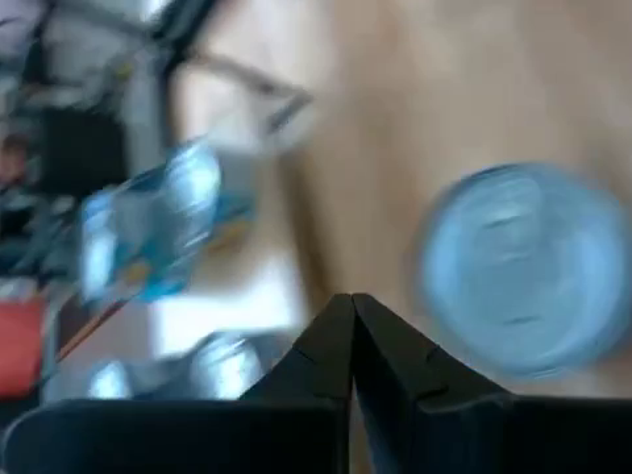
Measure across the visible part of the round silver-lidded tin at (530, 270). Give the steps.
True span ≈ 8.1 cm
Endpoints: (490, 368), (570, 175)
Apparent span = √((570 − 490)² + (368 − 175)²) = 209 px
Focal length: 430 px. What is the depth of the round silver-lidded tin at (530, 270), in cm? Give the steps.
Depth = focal length × true span / apparent span = 430 × 8.1 / 209 = 16.7 cm
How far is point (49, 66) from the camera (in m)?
3.667
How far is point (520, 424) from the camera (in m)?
0.036
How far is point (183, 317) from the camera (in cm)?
34.1
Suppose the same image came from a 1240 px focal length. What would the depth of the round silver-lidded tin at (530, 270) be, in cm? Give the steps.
Depth = focal length × true span / apparent span = 1240 × 8.1 / 209 = 48.1 cm
